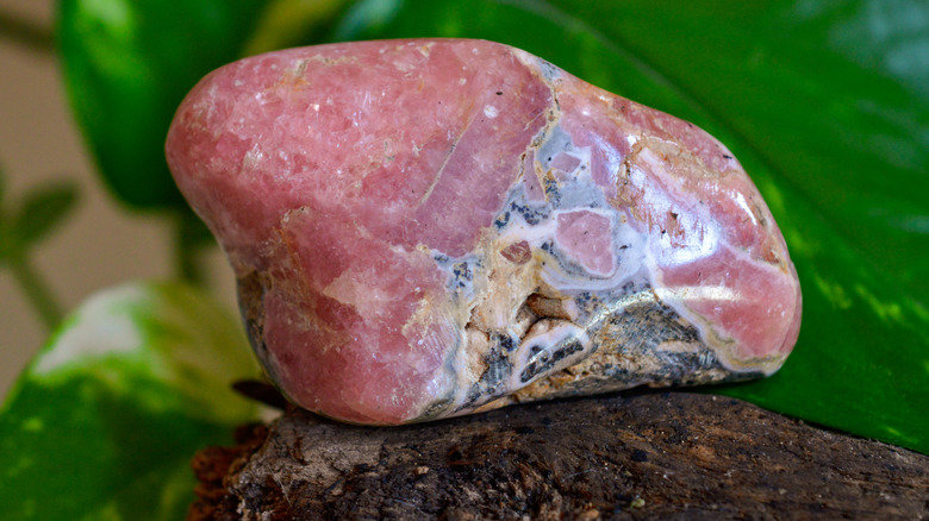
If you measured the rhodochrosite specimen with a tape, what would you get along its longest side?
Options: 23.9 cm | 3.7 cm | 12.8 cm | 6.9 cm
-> 6.9 cm
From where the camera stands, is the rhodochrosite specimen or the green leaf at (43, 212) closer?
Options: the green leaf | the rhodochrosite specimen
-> the rhodochrosite specimen
